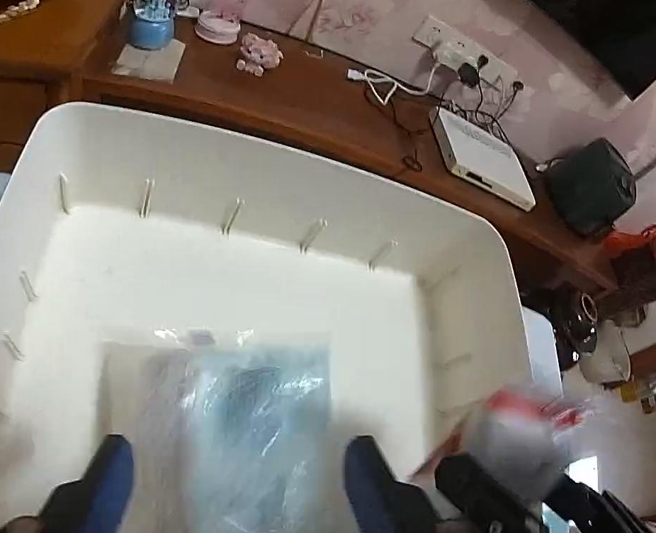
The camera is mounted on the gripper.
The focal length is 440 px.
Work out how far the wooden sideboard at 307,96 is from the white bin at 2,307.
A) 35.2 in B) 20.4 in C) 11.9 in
A
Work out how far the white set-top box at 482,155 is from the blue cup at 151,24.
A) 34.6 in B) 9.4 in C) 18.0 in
A
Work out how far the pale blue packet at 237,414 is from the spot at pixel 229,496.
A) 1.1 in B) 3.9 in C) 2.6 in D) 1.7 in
D
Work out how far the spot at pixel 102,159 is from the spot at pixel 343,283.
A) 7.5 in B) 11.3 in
A
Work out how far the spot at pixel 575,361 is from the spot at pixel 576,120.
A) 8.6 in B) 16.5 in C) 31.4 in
C
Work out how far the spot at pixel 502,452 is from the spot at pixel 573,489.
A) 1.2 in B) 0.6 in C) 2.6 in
C
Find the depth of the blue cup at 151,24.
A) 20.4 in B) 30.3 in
B
